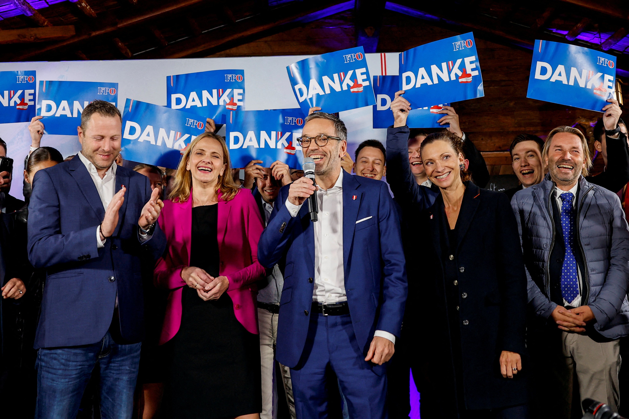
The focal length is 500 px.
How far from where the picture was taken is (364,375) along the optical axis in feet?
6.77

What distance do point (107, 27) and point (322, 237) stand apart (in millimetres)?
4872

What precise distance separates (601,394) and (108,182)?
2615 mm

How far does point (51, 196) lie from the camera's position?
213cm

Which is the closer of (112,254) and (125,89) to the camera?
(112,254)

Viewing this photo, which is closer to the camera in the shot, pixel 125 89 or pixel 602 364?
pixel 602 364

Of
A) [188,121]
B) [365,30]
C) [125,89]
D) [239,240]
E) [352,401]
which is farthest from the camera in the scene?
[365,30]

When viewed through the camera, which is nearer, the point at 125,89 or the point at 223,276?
the point at 223,276

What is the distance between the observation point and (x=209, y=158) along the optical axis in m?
2.61

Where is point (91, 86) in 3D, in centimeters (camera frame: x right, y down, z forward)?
(-179, -99, 398)

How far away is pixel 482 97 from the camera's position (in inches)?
262

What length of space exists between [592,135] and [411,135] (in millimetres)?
3810

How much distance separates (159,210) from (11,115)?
2.78 metres

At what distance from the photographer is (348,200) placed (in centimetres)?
225

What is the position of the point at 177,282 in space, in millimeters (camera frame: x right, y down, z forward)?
(-643, 343, 2336)

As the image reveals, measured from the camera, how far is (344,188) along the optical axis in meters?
2.29

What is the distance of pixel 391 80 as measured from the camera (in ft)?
14.6

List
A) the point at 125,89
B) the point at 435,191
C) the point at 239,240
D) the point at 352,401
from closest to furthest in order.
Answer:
1. the point at 352,401
2. the point at 239,240
3. the point at 435,191
4. the point at 125,89

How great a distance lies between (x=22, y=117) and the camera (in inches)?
160

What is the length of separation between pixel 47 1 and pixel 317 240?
5080 mm

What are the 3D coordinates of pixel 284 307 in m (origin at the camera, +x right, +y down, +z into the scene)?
(-0.13, 0.43, 2.19)

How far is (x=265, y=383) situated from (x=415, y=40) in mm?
5731

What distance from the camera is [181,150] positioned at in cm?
373
